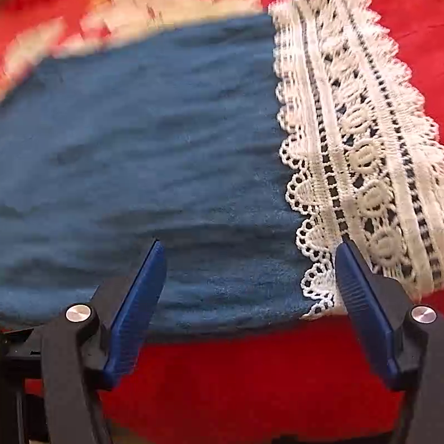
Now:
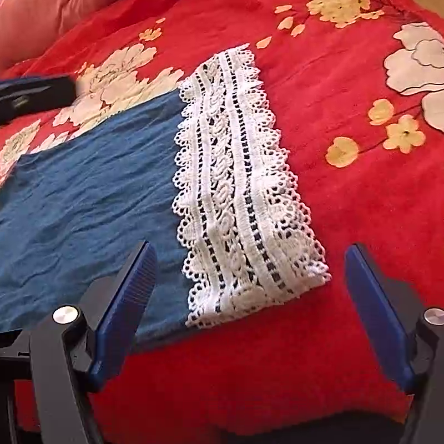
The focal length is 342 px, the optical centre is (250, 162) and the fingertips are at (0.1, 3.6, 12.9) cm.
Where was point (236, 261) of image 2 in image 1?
[387, 248]
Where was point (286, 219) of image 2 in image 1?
out of view
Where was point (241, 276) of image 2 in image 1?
[390, 266]
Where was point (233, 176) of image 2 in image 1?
[380, 134]
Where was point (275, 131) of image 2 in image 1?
[416, 91]
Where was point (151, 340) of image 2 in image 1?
[241, 331]
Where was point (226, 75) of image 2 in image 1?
[341, 10]
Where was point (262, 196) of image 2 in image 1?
[428, 172]
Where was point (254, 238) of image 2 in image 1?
[418, 224]
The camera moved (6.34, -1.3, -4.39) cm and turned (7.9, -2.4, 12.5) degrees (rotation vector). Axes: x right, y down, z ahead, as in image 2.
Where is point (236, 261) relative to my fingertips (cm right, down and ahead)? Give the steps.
Match in image 1: (387, 248)
Lens distortion: large, but it has little effect on this depth
Corrected for the turn = (387, 248) rotated by (-7.9, 2.4, -12.5) degrees = (431, 266)
Shift in x = 431 - 236 = 195 px
Pixels from centre = 431 - 250 = 181 px
Depth = (focal length * move right - pixels from centre * move ahead) / shift = (342 * 6.34 - 181 * (-4.39)) / 195 = (2168.28 - (-794.59)) / 195 = 2962.87 / 195 = 15.2 cm
Right of the camera: about -0.7 cm
Down from the camera: about 4.6 cm
Offset = (right, down, depth) - fingertips = (-0.7, 4.6, 15.2) - (0.1, 3.6, 12.9) = (-0.8, 1.0, 2.3) cm
Between the fingers? no
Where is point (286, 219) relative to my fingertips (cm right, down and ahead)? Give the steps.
Match in image 1: out of view, so can't triangulate
Depth by eye: about 14.0 cm
Right of the camera = (x - centre x) * depth / focal length = (286 - 250) * 14.0 / 342 = 1.5 cm
Down from the camera = (y - centre y) * depth / focal length = (219 - 162) * 14.0 / 342 = 2.3 cm
Offset = (right, down, depth) - fingertips = (1.5, 2.3, 14.0) - (0.1, 3.6, 12.9) = (1.4, -1.3, 1.1) cm
Between the fingers? maybe
